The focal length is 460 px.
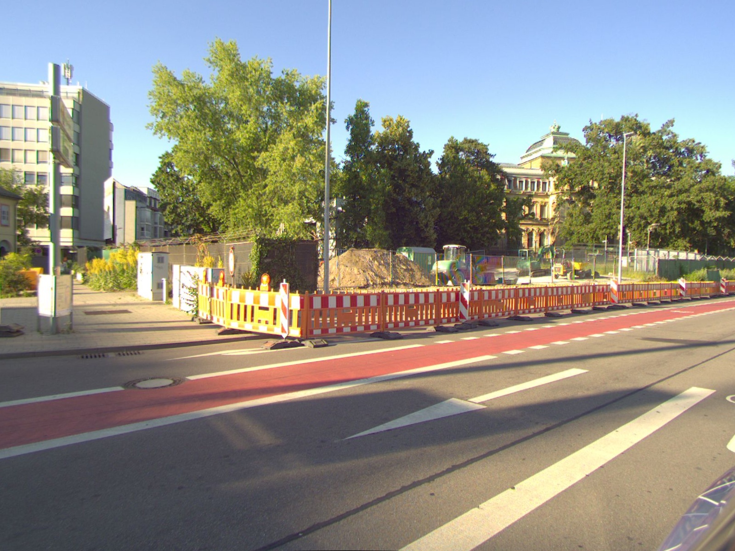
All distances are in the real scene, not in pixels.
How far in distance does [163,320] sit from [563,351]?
31.7 ft

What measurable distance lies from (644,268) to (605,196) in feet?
72.3

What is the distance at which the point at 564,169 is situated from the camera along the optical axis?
6986 centimetres

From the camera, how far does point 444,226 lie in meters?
51.9

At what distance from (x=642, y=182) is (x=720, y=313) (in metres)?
54.7

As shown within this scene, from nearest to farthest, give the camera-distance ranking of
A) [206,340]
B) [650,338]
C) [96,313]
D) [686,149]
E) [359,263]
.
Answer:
[206,340]
[650,338]
[96,313]
[359,263]
[686,149]

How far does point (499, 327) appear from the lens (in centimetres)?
1292

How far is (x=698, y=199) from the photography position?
61.5m

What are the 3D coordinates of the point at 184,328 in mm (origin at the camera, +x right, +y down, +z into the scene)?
(-4396, 1234, 10742)

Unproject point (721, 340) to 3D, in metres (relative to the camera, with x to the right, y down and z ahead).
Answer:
(7.77, 1.38, 10.43)

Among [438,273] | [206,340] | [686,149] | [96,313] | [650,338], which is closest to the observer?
[206,340]

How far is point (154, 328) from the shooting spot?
35.2ft

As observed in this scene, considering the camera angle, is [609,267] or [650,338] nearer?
[650,338]

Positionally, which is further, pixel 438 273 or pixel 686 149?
pixel 686 149

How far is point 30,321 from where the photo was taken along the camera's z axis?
11.0 m

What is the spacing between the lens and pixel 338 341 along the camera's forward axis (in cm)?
996

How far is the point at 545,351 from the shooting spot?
29.1 ft

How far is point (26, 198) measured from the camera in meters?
57.6

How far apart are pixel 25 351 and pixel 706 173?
7363 centimetres

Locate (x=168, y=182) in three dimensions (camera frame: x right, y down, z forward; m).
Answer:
(-20.60, -9.23, 46.17)

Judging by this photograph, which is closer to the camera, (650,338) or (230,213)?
(650,338)

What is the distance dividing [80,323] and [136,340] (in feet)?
9.61

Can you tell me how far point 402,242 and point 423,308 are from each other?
3398 centimetres
